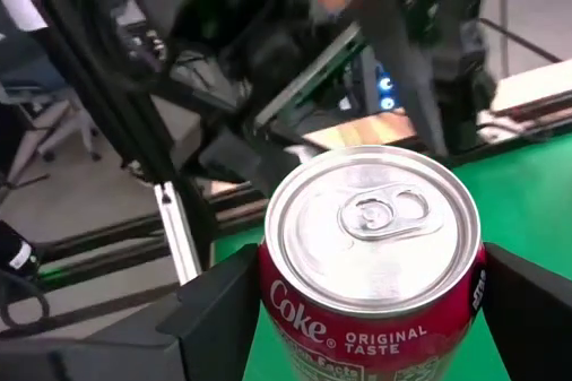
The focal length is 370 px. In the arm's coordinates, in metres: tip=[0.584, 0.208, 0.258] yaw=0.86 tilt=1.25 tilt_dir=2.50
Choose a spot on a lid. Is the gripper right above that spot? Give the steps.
Lid: pixel (370, 227)
Spot straight below the gripper: (377, 262)
Offset right in the image ≈ 0.000 m
Offset up in the image ≈ -0.006 m, ignoring height (the point only appears above the landing spot because of the viewpoint)
Image right, in the arm's axes = (cos(yaw), sin(yaw)) = (cos(0.86), sin(0.86)) = (0.652, 0.758)
Image up, in the arm's axes = (-sin(yaw), cos(yaw)) = (-0.758, 0.652)
Move = offset right × image right + offset up × image up = 0.000 × (0.652, 0.758) + (-0.006) × (-0.758, 0.652) = (0.005, -0.004) m
Target = tip + move = (0.584, 0.208) + (0.005, -0.004) = (0.589, 0.204) m
Length of the move = √(0.005² + (-0.004)²) = 0.006 m
Lined up (within 0.02 m)? 0.006 < 0.02, so yes
